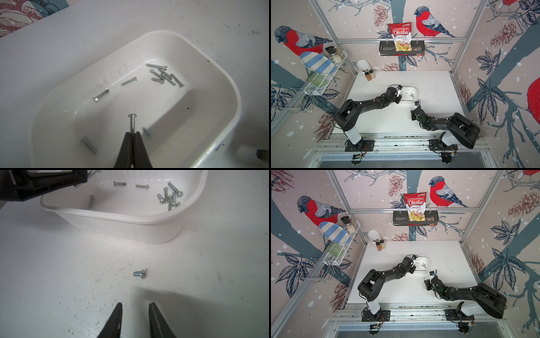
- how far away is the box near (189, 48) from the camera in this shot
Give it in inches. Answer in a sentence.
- That's 6.0 inches.
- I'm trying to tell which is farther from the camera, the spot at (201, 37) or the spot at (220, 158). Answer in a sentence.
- That would be the spot at (201, 37).
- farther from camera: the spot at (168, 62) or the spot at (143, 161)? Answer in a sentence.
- That's the spot at (168, 62).
